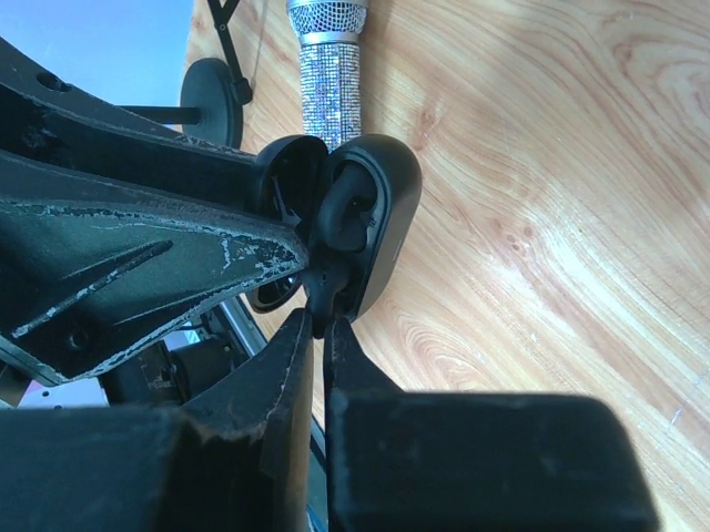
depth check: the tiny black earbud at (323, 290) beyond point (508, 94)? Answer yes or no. No.
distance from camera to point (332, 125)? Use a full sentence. The distance between the lens and point (332, 125) is 30.4cm.
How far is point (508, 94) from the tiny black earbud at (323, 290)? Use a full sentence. The distance from point (508, 94) to the tiny black earbud at (323, 290) is 17.3cm.
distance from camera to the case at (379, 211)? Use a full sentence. The z-distance from the camera to the case at (379, 211) is 12.4cm.
